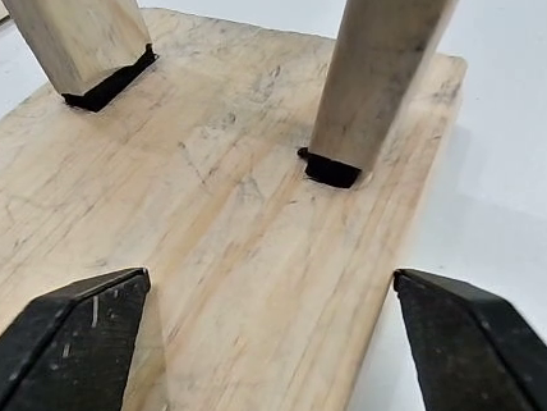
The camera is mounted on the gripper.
Which is closer to where the photo was taken from, pixel (x=159, y=37) or the board at (x=191, y=206)?
=> The board at (x=191, y=206) is nearer.
How far from the camera would you say pixel (x=235, y=300) is?
=> I'd estimate 98 millimetres.
I'm trying to tell which is farther from the camera, pixel (x=201, y=339) or pixel (x=124, y=200).
=> Farther: pixel (x=124, y=200)
